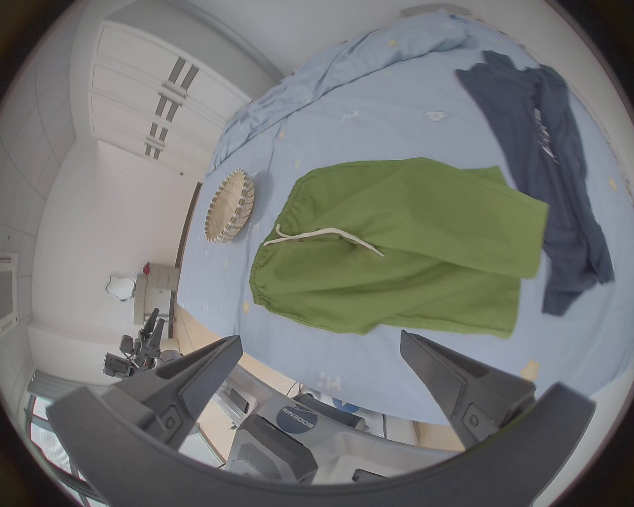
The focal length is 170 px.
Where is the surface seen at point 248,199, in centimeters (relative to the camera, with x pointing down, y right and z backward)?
(-16.5, -20.5, -48.4)

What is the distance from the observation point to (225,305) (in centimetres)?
52.8

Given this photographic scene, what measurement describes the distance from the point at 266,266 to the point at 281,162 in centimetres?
37.4

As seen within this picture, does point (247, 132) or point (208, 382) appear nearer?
point (208, 382)

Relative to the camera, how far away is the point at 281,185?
48.3 centimetres

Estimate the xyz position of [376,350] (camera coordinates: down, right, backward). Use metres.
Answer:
(0.156, 0.097, -0.245)

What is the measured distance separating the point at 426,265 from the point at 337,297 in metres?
0.145

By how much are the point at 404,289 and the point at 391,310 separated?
0.037 m

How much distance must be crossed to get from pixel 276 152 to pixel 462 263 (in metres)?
0.624

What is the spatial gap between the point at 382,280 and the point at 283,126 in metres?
0.688

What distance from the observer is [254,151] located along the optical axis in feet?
2.210

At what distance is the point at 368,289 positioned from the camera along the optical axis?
25.6 centimetres

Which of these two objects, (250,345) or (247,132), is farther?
(247,132)

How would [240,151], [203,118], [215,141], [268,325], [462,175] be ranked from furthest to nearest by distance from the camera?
[215,141]
[203,118]
[240,151]
[268,325]
[462,175]

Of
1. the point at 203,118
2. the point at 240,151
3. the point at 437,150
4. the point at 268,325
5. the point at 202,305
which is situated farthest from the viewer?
the point at 203,118

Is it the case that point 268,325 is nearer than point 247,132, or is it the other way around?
point 268,325

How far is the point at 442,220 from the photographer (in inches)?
8.63

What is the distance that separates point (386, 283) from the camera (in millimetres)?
246

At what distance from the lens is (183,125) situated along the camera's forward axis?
107.6 centimetres

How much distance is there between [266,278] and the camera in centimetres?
32.5

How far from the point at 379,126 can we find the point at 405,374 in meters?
0.495

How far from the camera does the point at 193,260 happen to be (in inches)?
32.38

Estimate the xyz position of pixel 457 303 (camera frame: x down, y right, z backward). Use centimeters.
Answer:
(6.9, 19.8, -19.1)
